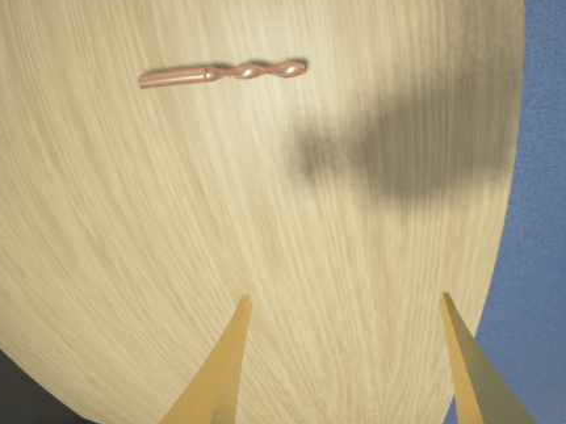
true distance the point at (188, 85) to the point at (541, 194): 120.2 centimeters
the point at (464, 180) depth: 17.5 centimeters
the point at (188, 85) camera range: 16.8 centimeters
the point at (129, 381) depth value: 43.3 centimeters
estimated depth of the point at (541, 194): 91.9 centimeters
the point at (13, 205) depth from viewpoint: 25.0 centimeters
